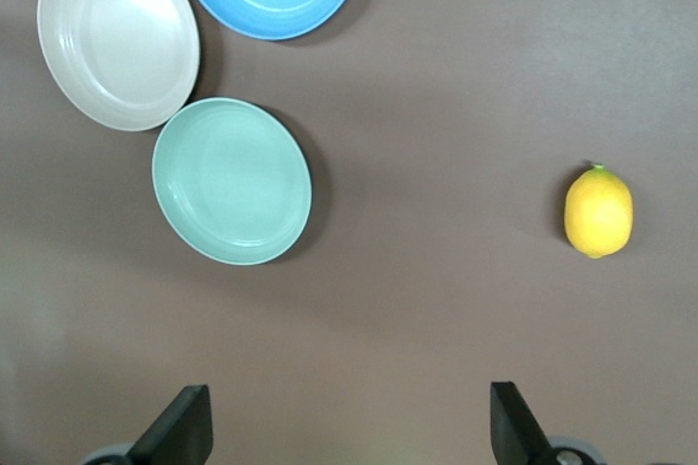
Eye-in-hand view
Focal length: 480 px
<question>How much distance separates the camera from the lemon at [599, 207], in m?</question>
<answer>Depth: 0.440 metres.</answer>
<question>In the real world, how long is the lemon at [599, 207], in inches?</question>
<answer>About 3.5 inches.</answer>
